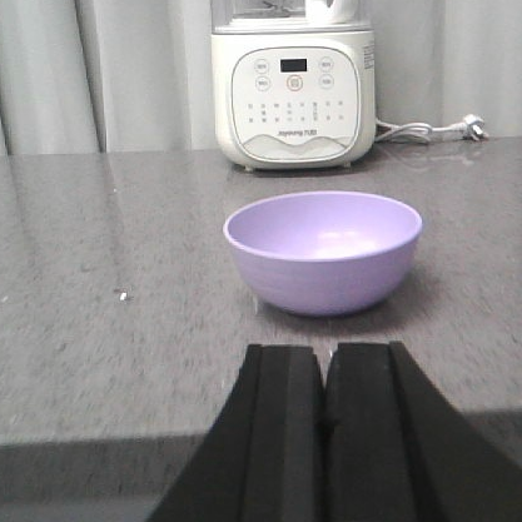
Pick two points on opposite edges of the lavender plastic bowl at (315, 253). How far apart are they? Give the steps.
Actual size ≈ 11.3 cm
Edges: (233, 253), (413, 253)
Apparent size = 413 − 233 = 180 px
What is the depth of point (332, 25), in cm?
71.5
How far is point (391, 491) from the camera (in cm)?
7.8
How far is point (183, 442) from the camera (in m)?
0.308
